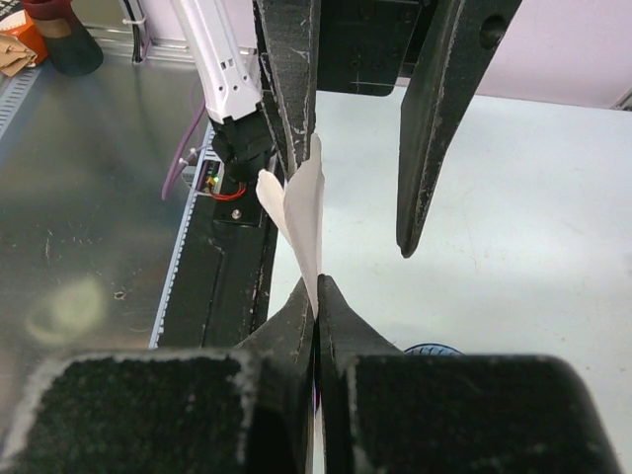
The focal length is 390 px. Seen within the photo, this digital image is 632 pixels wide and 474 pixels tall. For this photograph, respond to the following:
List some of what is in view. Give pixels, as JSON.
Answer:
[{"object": "dripper", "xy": [434, 349]}]

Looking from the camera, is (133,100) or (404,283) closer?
(404,283)

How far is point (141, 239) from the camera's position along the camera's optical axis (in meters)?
0.58

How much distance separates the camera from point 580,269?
2.003 feet

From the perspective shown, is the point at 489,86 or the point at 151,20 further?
the point at 489,86

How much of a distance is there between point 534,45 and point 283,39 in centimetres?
81.3

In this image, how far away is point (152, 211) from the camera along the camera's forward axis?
0.60 meters

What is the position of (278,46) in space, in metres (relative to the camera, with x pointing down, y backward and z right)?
(-0.060, -0.120, -0.013)

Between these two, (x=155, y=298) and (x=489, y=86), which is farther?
(x=489, y=86)

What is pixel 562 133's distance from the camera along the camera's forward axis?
0.75 metres

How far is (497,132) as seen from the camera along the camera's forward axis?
73.5 cm

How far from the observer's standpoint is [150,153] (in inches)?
25.84

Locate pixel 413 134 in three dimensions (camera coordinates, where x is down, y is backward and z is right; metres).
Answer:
(-0.038, -0.140, 0.034)

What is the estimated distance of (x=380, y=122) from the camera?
72.6 cm

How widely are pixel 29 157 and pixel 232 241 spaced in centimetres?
38.1

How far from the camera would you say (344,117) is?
726 mm

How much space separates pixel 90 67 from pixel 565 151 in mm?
917

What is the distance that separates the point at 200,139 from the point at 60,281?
0.31 metres
